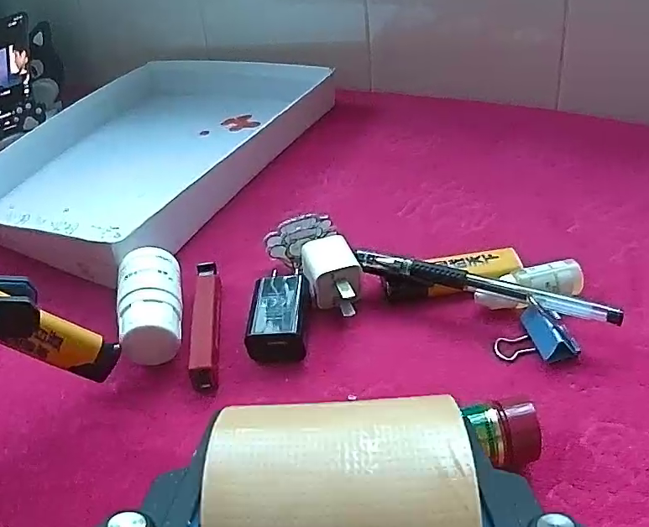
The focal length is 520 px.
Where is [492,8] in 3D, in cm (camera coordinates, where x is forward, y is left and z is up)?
(43.3, -15.7, 24.5)

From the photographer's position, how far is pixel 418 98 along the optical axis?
505 millimetres

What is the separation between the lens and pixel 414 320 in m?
0.265

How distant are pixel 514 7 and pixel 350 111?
19.2 centimetres

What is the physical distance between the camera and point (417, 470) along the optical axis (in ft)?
0.268

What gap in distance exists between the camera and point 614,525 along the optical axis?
16.1cm

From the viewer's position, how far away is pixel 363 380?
238 mm

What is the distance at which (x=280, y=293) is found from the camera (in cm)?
26.1

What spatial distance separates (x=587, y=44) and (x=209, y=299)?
0.413 m

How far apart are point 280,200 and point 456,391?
201mm

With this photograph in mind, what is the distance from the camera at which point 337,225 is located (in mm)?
339

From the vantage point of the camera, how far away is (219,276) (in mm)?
308

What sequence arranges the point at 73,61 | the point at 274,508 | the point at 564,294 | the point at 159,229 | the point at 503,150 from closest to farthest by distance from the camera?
the point at 274,508 < the point at 564,294 < the point at 159,229 < the point at 503,150 < the point at 73,61

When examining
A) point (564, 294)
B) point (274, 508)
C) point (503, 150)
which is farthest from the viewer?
point (503, 150)

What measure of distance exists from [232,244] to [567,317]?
0.685ft

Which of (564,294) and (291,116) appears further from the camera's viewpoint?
(291,116)

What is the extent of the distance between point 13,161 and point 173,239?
24.9 centimetres

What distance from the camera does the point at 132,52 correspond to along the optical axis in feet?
1.954

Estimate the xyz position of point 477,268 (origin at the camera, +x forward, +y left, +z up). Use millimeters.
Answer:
(271, -82, -3)

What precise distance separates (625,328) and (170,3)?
568 millimetres

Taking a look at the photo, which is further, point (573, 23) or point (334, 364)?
point (573, 23)

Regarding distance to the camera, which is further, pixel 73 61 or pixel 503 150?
pixel 73 61

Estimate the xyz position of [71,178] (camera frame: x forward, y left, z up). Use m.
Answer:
(0.435, 0.234, 0.081)
